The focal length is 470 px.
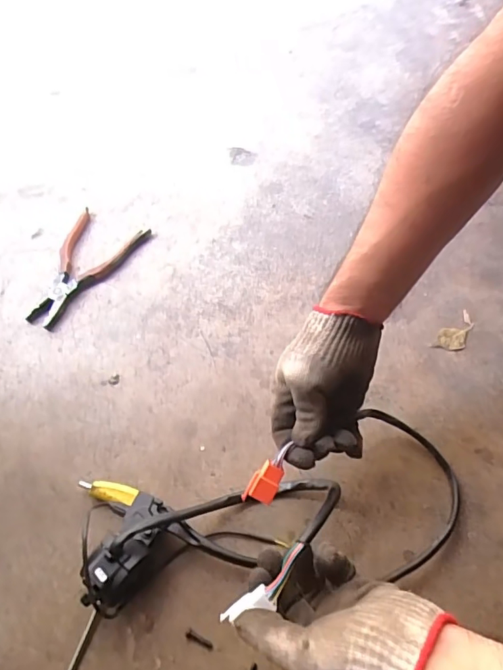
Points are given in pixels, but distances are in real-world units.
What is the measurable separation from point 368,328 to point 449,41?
0.838 m

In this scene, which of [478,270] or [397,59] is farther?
[397,59]

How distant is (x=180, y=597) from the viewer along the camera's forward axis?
45.9cm

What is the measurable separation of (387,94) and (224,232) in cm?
43.5

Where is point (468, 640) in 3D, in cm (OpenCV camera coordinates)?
(13.2, 18.5, 28.5)

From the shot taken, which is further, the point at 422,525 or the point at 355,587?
the point at 422,525

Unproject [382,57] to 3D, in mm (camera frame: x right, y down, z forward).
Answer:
(256, -540, 885)

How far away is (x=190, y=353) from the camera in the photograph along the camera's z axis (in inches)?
22.89

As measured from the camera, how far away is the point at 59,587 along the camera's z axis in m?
0.474

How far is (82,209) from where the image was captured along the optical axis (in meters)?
0.711

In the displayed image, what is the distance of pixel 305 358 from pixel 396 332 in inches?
8.93

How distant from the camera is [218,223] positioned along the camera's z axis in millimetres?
676

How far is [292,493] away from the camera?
0.489 meters

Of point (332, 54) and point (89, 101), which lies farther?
point (89, 101)

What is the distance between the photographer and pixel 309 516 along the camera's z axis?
0.481 metres

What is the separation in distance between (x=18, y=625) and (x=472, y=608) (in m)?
0.428

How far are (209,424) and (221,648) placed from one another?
0.210 meters

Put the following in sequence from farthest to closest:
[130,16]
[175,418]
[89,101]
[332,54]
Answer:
[89,101]
[332,54]
[130,16]
[175,418]

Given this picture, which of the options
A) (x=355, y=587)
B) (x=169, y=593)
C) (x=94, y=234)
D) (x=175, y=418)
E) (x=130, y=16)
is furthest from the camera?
(x=130, y=16)

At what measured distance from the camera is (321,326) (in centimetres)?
39.5

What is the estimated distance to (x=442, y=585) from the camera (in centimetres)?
44.2

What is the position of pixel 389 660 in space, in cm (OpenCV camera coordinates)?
(8.1, 19.1, 27.8)

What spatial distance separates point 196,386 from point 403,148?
346 millimetres
